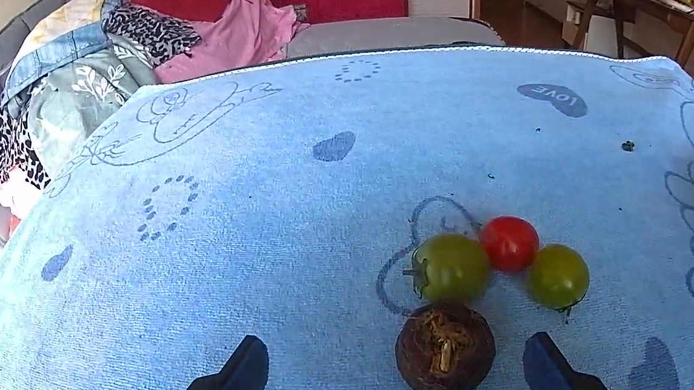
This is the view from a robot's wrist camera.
### Width across the green tomato near <451, 267>, please.
(a) 21 millimeters
(b) 13 millimeters
(c) 53 millimeters
(d) 33 millimeters
(d)

### I'd like to know which is nearer the camera: the dark brown fruit or the red tomato near <512, 243>.
(a) the dark brown fruit
(b) the red tomato
(a)

### Along the viewing direction, how far away is the blue cloth near <266, 202>?
(a) 470 millimeters
(b) 326 millimeters
(c) 226 millimeters
(d) 678 millimeters
(c)

